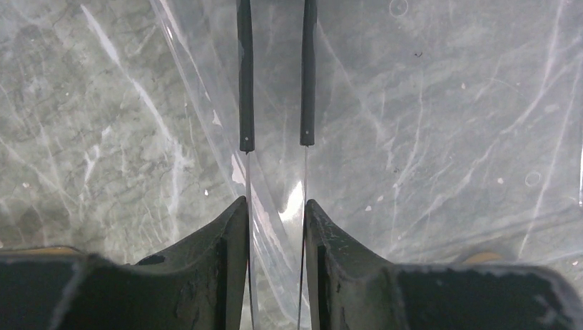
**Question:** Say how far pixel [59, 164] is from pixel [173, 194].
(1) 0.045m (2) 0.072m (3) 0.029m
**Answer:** 2

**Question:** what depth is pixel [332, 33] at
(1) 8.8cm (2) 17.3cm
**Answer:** 2

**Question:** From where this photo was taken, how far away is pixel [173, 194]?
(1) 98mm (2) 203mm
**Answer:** 2

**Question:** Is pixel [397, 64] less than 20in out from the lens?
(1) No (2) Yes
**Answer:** 2

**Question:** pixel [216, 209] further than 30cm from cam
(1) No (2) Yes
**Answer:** 1

